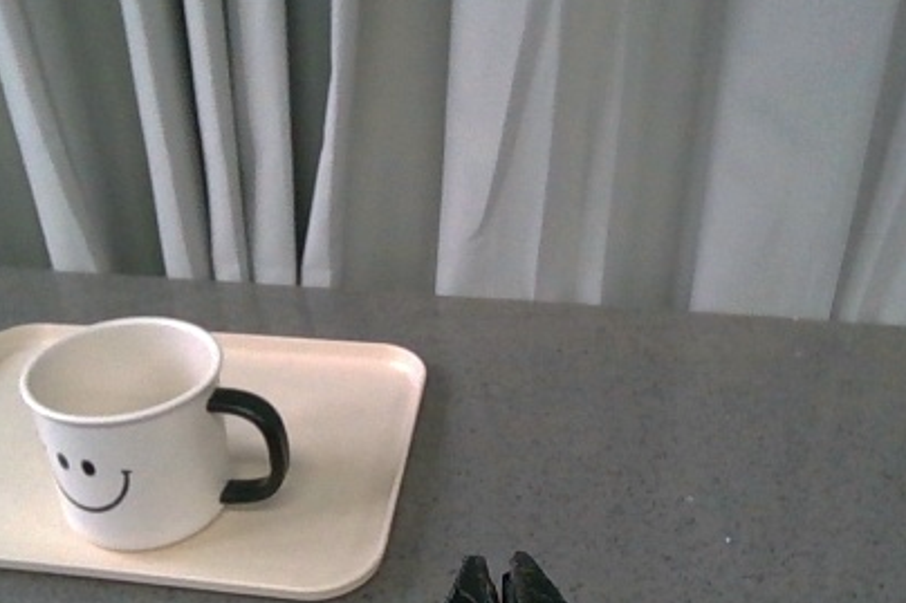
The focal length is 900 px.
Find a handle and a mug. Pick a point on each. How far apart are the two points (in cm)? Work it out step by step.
Handle: at (229, 402), depth ≈ 43.1 cm
Mug: at (144, 483), depth ≈ 42.1 cm
Gap across the image ≈ 5.4 cm
Depth gap = 43.1 - 42.1 = 1.0 cm
Total distance = sqrt(gap across the image^2 + depth gap^2) = sqrt(5.4^2 + 1.0^2) = 5.5 cm
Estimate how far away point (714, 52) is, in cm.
57.4
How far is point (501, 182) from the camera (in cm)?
61.8
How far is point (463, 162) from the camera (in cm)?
61.6
